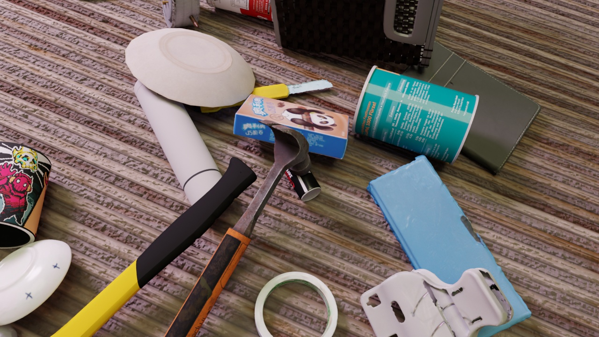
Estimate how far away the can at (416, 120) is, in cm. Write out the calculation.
Edges: (359, 97), (468, 130)
True span across the line of sight ≈ 16.0 cm
Apparent span = √((468 - 359)² + (130 - 97)²) = 114 px
Focal length ≈ 430 px
Depth = focal length · true span / apparent span = 430 · 16.0 / 114 = 60.4 cm
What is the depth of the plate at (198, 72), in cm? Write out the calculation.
Edges: (125, 49), (254, 85)
True span across the line of sight ≈ 19.6 cm
Apparent span = √((254 - 125)² + (85 - 49)²) = 134 px
Depth = focal length · true span / apparent span = 430 · 19.6 / 134 = 62.9 cm
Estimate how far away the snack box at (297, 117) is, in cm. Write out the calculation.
Edges: (236, 112), (347, 137)
True span across the line of sight ≈ 15.9 cm
Apparent span = √((347 - 236)² + (137 - 112)²) = 114 px
Depth = focal length · true span / apparent span = 430 · 15.9 / 114 = 60.0 cm
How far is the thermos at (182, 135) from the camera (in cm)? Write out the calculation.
Edges: (137, 81), (197, 200)
True span across the line of sight ≈ 18.0 cm
Apparent span = √((197 - 137)² + (200 - 81)²) = 133 px
Depth = focal length · true span / apparent span = 430 · 18.0 / 133 = 58.2 cm
